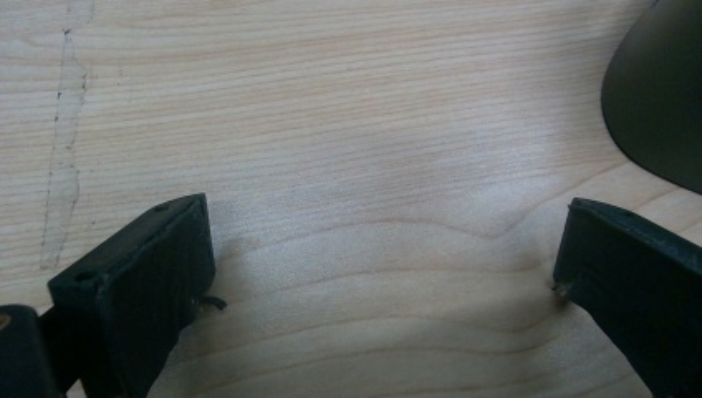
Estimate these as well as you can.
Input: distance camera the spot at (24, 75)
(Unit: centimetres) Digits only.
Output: 12.7
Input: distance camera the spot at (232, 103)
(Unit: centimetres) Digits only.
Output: 12.2
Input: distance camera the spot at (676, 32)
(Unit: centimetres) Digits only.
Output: 9.5
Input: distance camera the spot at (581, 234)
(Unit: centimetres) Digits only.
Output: 7.8
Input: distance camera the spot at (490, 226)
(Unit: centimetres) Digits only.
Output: 10.4
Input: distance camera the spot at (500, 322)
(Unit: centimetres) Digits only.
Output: 9.2
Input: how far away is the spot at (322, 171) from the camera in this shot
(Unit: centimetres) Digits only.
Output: 11.1
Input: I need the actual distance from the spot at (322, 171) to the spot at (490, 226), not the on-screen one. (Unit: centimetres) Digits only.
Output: 5.3
